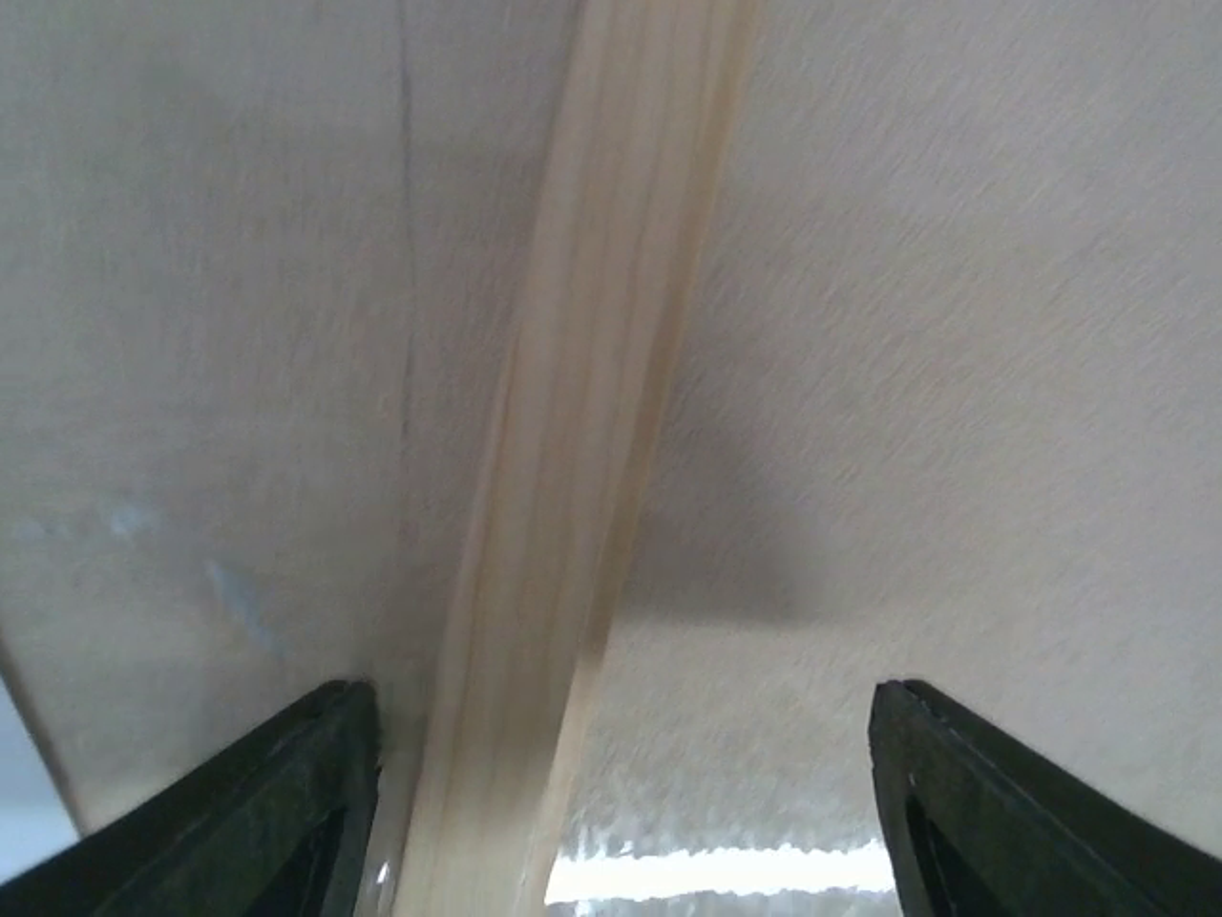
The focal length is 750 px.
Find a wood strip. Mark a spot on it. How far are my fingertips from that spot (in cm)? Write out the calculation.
Where the fingertips would meet: pixel (623, 725), depth ≈ 9.5 cm
Wood strip: pixel (655, 67), depth ≈ 9.4 cm
Ahead = object depth − fingertip depth = 9.4 − 9.5 = -0.1 cm
Right of the fingertips ≈ 0.4 cm
Down from the fingertips ≈ -8.4 cm
Distance = √(ahead² + right² + down²) = √((-0.1)² + 0.4² + (-8.4)²) = 8.4 cm
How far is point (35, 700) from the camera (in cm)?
9.0
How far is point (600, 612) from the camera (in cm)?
10.3
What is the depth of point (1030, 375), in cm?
11.1
